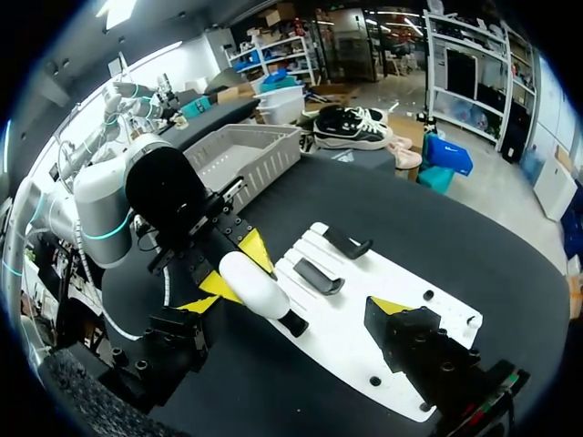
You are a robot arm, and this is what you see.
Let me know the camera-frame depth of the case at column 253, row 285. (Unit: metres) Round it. 0.11 m
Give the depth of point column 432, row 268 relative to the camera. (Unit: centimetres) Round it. 22 cm
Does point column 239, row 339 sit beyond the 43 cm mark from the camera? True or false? false
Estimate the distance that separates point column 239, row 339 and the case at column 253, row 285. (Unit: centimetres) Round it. 17 cm
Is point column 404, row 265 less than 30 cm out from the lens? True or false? true
